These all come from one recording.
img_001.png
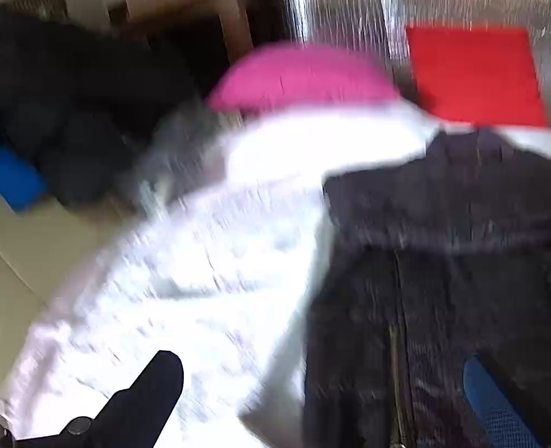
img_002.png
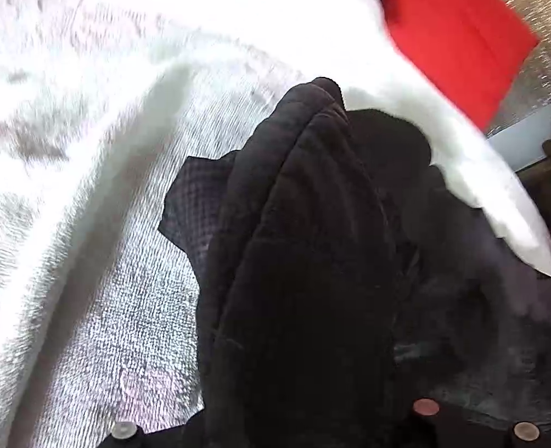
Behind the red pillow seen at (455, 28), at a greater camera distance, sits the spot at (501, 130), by 0.349 m.
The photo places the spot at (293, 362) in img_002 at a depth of 0.072 m.
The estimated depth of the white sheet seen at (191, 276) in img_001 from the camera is 0.442 m.
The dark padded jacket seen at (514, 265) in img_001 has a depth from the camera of 0.287 m.
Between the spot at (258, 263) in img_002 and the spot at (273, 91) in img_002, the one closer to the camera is the spot at (258, 263) in img_002.
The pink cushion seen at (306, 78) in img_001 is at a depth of 0.637 m.
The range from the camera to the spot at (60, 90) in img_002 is 0.147 m.
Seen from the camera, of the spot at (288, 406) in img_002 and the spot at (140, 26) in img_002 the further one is the spot at (140, 26) in img_002.
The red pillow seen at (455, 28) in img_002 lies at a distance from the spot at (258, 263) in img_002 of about 0.771 m.
